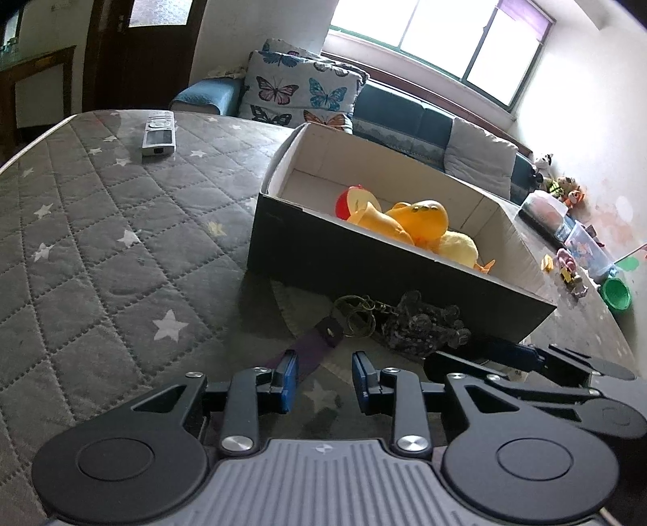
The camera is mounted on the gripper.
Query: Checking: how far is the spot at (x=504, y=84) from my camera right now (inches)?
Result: 85 in
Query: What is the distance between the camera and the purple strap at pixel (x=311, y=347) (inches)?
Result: 8 in
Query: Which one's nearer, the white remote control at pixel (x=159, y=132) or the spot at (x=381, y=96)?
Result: the white remote control at pixel (x=159, y=132)
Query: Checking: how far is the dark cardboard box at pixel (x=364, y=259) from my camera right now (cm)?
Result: 20 cm
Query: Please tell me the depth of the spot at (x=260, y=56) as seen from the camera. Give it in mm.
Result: 1198 mm
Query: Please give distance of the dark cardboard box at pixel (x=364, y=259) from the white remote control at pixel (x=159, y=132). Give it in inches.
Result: 14 in
